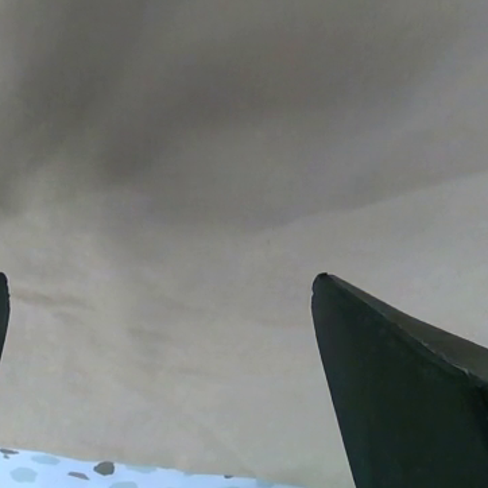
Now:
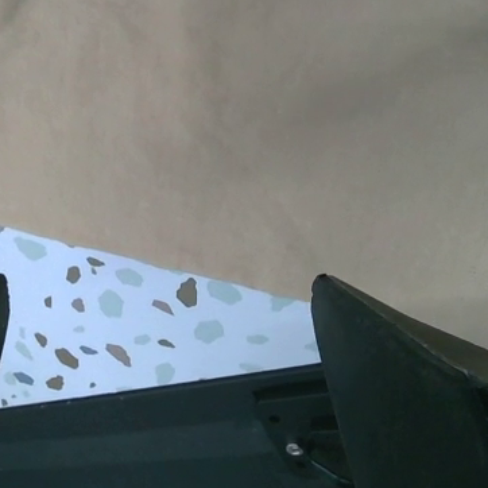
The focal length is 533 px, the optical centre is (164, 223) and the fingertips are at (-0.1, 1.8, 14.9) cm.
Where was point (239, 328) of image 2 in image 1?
[152, 485]
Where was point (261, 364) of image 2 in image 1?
out of view
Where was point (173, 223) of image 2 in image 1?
[96, 431]
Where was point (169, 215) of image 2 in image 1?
[92, 427]
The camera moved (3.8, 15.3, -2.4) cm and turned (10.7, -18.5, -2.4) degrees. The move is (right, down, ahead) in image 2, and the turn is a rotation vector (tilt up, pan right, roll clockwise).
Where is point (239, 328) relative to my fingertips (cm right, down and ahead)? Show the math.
In image 1: (152, 485)
Lens distortion: small
Corrected for the turn = (152, 485) rotated by (-10.7, 18.5, 2.4) degrees = (324, 643)
Disparity in y = 643 − 328 = 315 px
Pixels from centre = 643 − 223 = 420 px
Depth = (focal length × move down − pixels from centre × move ahead) ÷ disparity = (533 × 15.3 − 420 × (-2.4)) ÷ 315 = (8154.9 − (-1008)) ÷ 315 = 9162.9 ÷ 315 = 29.1 cm
Right of the camera = (x − centre x) × depth ÷ focal length = (239 − 164) × 29.1 ÷ 533 = 4.1 cm
Down from the camera = (y − centre y) × depth ÷ focal length = (328 − 223) × 29.1 ÷ 533 = 5.7 cm
From the fingertips = (right, down, depth) − fingertips = (4.1, 5.7, 29.1) − (-0.1, 1.8, 14.9) = (4.2, 3.9, 14.2) cm
Between the fingers? no
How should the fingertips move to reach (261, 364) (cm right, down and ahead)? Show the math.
In image 1: out of view, so can't triangulate
Depth by eye ≈ 29.7 cm
Right of the camera = (x − centre x) × depth ÷ focal length = (261 − 164) × 29.7 ÷ 533 = 5.4 cm
Down from the camera = (y − centre y) × depth ÷ focal length = (364 − 223) × 29.7 ÷ 533 = 7.9 cm
From the fingertips = (right, down, depth) − fingertips = (5.4, 7.9, 29.7) − (-0.1, 1.8, 14.9) = (5.5, 6.1, 14.8) cm
Between the fingers? no
